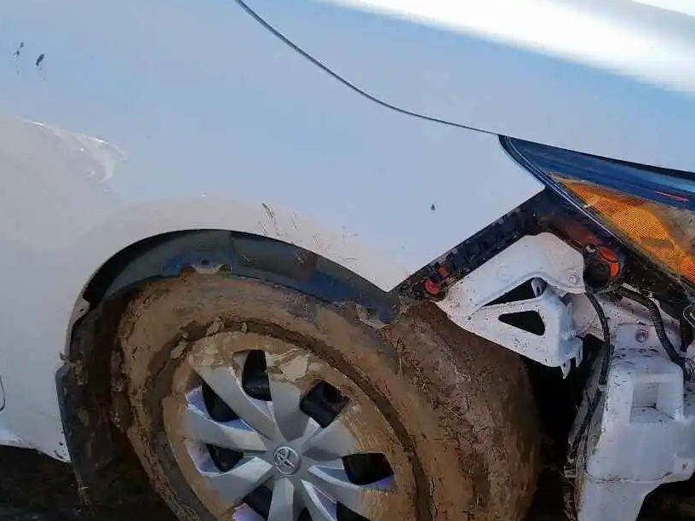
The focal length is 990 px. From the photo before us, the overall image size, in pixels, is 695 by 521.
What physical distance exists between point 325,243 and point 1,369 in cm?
91

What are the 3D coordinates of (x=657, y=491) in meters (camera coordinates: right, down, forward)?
(0.66, 0.49, 2.02)

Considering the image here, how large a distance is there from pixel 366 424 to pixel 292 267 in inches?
12.9

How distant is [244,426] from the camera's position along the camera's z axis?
2013 millimetres

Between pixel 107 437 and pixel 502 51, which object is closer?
pixel 502 51

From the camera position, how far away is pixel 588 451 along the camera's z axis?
173 centimetres

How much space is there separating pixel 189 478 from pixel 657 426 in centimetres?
103

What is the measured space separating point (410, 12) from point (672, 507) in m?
1.32

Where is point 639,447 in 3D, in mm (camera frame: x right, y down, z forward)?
(508, 326, 1669)

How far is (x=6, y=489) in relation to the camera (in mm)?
2715

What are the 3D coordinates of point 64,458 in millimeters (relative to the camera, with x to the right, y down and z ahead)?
(-616, 437, 2228)

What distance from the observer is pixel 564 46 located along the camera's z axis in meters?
1.63

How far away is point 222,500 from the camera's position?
2.12 meters

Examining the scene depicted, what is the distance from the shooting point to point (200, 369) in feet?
6.61

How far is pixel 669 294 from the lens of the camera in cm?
159

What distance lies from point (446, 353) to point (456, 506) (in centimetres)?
32

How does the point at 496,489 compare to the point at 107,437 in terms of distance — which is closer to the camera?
the point at 496,489

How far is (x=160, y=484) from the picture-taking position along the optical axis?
2249mm

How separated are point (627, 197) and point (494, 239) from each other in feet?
0.73

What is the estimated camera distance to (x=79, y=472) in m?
2.23
